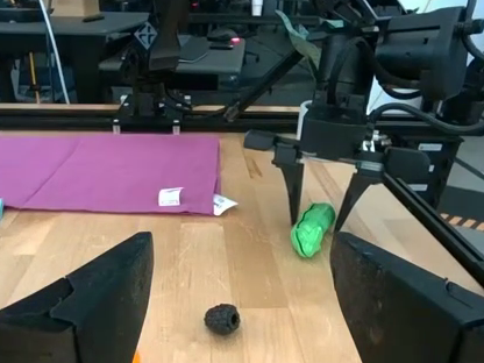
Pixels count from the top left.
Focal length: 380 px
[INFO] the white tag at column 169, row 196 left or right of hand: left
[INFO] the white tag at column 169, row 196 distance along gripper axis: 33 cm
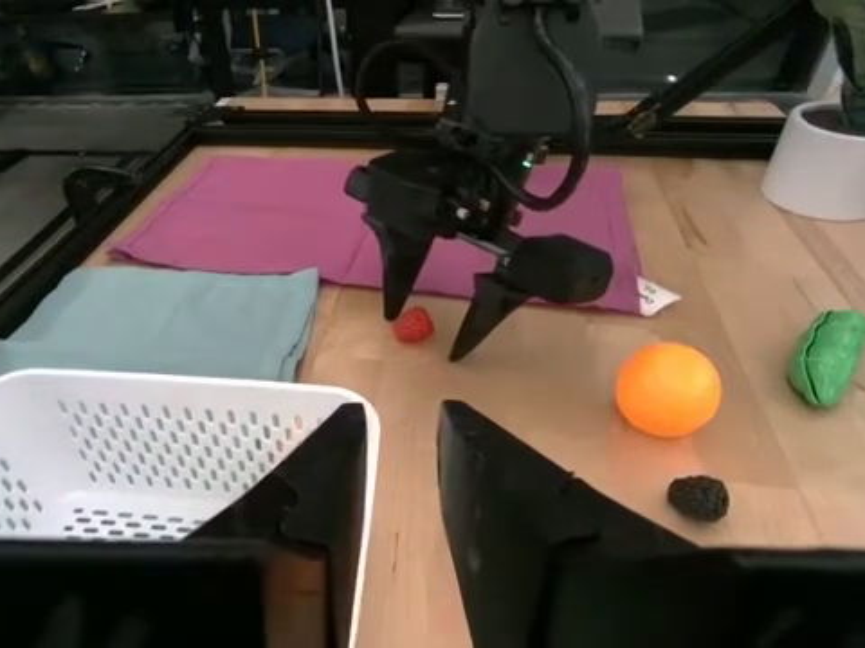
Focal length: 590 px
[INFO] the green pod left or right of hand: right
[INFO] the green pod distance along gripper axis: 24 cm
